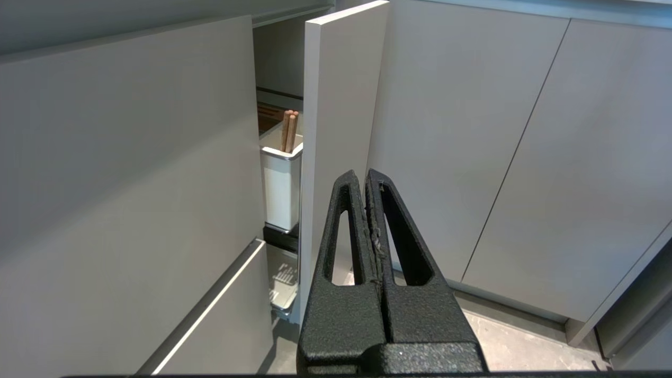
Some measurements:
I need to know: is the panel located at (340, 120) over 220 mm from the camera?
yes
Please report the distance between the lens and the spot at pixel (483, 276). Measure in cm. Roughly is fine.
94 cm
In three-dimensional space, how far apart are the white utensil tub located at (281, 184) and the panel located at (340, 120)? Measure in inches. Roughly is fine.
5 in
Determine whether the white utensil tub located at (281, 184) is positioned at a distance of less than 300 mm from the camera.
no
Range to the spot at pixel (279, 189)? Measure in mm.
560 mm
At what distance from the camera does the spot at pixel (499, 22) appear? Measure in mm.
624 mm
